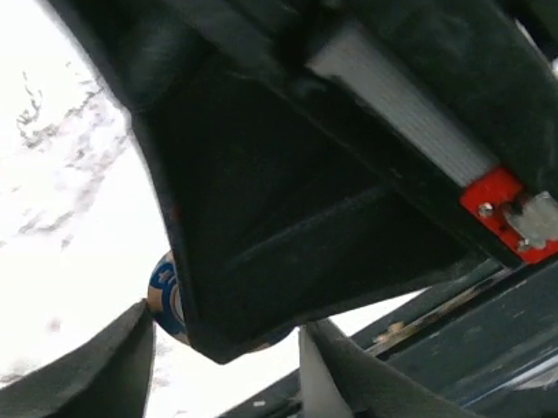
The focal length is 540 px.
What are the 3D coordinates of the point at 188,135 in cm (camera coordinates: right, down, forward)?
(-1.6, -1.3, 9.6)

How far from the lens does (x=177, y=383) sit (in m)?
0.32

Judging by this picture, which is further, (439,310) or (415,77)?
(439,310)

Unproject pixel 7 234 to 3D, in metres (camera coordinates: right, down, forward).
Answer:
(-0.139, 0.013, 0.267)

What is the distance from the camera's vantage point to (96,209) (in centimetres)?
26.6

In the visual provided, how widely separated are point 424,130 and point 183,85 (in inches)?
1.52

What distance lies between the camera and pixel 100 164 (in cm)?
25.8

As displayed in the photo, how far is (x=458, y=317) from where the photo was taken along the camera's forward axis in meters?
0.32

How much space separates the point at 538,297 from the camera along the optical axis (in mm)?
316

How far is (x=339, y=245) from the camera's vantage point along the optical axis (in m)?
0.10

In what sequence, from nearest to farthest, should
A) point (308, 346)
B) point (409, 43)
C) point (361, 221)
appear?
point (409, 43) → point (361, 221) → point (308, 346)

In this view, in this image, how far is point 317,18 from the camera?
0.222 feet

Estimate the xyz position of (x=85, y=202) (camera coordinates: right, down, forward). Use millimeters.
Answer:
(-97, -3, 264)

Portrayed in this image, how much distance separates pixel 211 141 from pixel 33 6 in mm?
177

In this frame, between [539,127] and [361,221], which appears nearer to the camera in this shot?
[539,127]

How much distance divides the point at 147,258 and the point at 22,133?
86 mm

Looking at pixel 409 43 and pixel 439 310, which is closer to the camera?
pixel 409 43

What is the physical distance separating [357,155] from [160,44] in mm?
32

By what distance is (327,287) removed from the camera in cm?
11.2

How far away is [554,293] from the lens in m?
0.32

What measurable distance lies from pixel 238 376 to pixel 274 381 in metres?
0.02

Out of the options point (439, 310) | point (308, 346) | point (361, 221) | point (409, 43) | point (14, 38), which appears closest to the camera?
point (409, 43)
